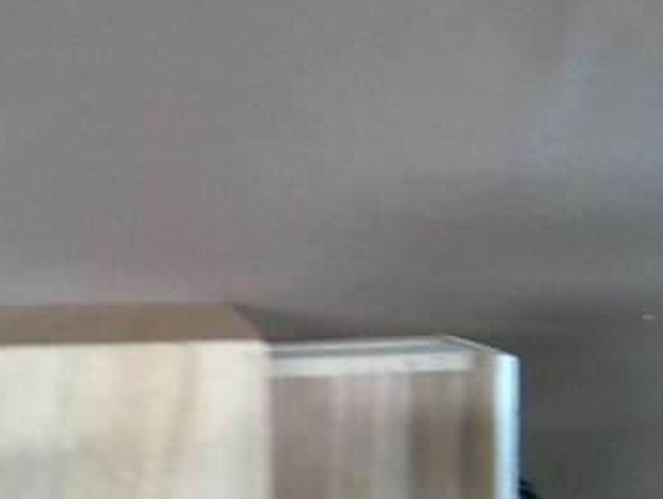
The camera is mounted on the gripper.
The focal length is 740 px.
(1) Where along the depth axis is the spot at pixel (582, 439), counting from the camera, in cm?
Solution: Close to 58.0 centimeters.
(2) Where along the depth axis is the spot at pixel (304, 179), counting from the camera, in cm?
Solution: Close to 53.8 centimeters.
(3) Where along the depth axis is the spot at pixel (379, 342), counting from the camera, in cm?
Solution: Close to 54.3 centimeters.
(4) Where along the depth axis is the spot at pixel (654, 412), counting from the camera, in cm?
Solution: Close to 59.2 centimeters.
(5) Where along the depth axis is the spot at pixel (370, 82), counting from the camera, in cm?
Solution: Close to 54.7 centimeters.
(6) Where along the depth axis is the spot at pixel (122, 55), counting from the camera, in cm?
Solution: Close to 51.1 centimeters.
